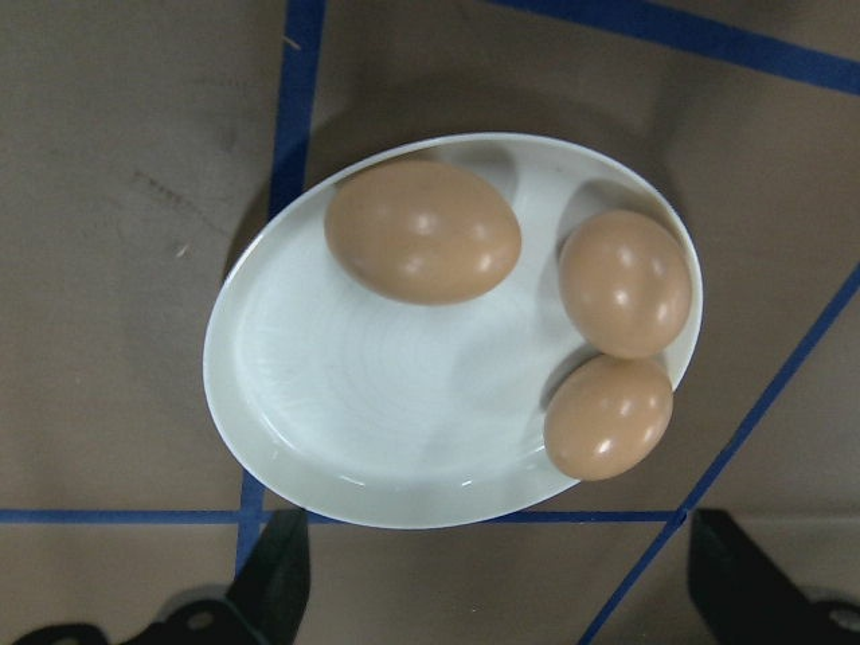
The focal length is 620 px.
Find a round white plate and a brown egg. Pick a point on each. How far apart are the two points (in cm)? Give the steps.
Round white plate: pixel (378, 410), depth ≈ 25.8 cm
Brown egg: pixel (422, 231), depth ≈ 17.4 cm
Difference in the image plane ≈ 6.5 cm
Depth difference = 25.8 − 17.4 = 8.4 cm
Distance = √(difference in the image plane² + depth difference²) = √(6.5² + 8.4²) = 10.6 cm
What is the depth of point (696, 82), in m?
0.199
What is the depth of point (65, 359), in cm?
22.1
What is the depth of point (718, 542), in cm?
12.4
